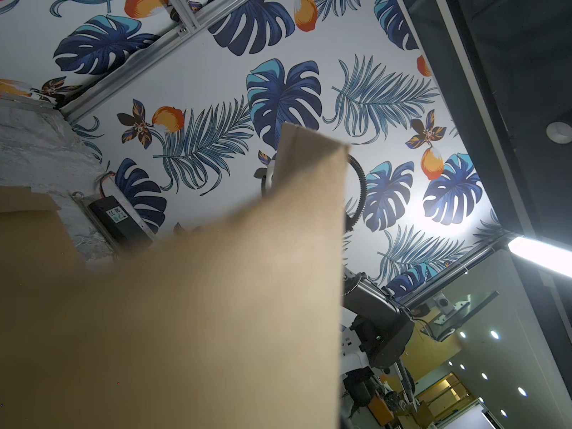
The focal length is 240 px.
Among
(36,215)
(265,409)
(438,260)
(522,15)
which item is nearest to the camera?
(265,409)

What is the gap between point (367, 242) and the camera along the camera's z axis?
797 mm

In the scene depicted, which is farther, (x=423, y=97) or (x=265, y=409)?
(x=423, y=97)

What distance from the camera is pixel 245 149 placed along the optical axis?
0.73m

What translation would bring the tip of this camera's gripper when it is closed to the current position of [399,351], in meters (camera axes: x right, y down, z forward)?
(0.230, 0.218, 0.398)

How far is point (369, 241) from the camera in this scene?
795 millimetres

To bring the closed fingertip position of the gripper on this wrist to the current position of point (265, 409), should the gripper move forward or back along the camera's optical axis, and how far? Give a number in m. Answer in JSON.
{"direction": "back", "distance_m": 0.037}

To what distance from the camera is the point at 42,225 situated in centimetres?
41.6

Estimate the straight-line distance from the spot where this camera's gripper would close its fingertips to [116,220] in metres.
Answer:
0.59

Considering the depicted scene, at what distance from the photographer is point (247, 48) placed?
26.59 inches

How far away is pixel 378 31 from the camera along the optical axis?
674mm

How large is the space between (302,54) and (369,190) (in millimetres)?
434

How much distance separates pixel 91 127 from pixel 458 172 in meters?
1.13

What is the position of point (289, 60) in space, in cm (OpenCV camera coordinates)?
(1.1, -42.3, 68.4)

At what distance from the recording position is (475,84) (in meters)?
1.73

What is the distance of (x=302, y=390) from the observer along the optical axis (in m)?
0.07

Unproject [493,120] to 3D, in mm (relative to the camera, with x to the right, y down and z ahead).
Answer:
(1631, -691, 1779)

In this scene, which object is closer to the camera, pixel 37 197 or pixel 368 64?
pixel 37 197

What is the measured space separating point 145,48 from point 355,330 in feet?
2.77

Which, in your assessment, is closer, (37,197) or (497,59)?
(37,197)

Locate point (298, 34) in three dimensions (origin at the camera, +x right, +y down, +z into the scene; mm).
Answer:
(38, -489, 672)

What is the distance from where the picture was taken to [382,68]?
694 mm

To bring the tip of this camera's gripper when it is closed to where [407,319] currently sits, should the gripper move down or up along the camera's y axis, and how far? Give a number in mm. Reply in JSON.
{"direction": "down", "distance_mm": 150}

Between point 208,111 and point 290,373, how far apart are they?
2.465ft

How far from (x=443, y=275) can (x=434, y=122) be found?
0.48 meters

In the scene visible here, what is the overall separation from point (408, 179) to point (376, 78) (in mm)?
311

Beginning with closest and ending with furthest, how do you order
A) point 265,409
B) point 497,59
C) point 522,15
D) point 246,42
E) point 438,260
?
point 265,409 → point 246,42 → point 438,260 → point 522,15 → point 497,59
